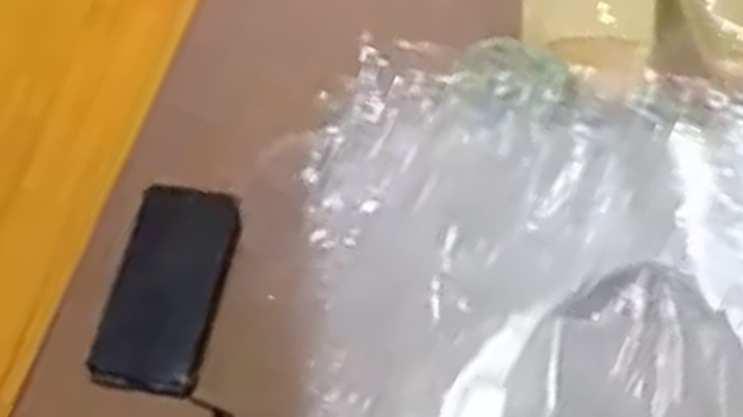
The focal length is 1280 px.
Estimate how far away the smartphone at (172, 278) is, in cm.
93.7
